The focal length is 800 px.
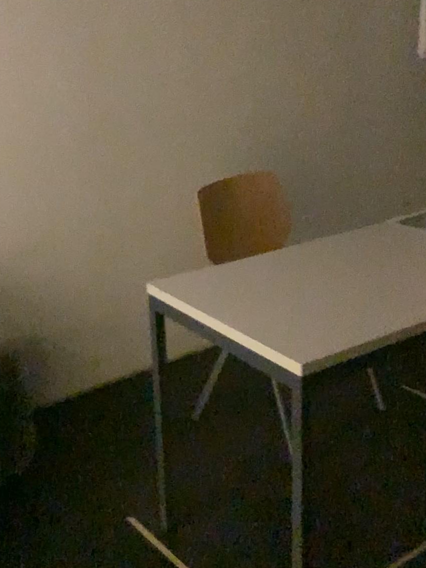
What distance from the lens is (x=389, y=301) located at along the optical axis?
6.22ft

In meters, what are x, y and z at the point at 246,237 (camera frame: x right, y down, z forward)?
(0.12, -0.16, 2.80)

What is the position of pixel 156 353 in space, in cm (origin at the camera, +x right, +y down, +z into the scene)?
(-16, 20, 232)

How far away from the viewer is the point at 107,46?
2722 mm

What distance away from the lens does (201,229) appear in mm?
2814

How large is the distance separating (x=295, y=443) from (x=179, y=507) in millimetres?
559

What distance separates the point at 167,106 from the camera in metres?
2.96

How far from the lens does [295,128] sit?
11.1ft

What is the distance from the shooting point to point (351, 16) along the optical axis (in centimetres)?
342

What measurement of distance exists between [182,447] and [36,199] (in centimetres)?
96

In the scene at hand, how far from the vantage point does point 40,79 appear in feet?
8.53

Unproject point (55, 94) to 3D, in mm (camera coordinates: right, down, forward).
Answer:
(-527, -631, 2647)

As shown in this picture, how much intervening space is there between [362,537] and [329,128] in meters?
1.88

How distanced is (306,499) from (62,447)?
2.68ft

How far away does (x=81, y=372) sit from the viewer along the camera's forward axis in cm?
304

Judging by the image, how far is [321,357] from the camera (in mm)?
1630
